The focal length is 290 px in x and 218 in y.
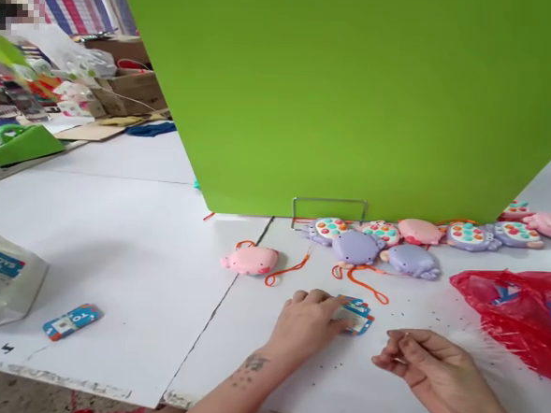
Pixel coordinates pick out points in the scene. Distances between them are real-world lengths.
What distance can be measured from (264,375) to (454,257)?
422 mm

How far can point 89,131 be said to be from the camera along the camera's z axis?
1223mm

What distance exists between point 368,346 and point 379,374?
0.046 metres

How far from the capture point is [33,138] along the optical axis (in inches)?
38.48

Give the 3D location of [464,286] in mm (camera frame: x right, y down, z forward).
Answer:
(280, 154, 392)

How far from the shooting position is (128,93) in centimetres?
132.0

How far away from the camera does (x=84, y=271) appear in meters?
0.535

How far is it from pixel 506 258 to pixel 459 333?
0.232 metres

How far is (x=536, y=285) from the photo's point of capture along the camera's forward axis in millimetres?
367

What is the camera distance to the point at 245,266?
0.472 metres

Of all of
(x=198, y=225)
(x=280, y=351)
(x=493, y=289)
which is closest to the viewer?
(x=280, y=351)

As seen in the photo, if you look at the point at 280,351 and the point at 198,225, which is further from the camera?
the point at 198,225

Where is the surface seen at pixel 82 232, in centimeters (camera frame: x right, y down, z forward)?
(-40.7, 7.6, 64.4)

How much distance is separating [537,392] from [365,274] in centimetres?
28.0

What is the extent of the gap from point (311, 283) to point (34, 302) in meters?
0.456

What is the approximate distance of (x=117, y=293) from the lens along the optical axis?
0.481 metres

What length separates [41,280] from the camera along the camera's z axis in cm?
51.1

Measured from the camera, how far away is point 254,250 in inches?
19.83

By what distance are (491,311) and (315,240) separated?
1.014 feet

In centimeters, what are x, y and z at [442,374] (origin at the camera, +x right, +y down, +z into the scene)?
(15.6, 20.8, 23.4)

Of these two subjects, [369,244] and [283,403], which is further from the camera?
[369,244]

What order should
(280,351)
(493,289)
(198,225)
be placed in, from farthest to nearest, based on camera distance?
(198,225), (493,289), (280,351)
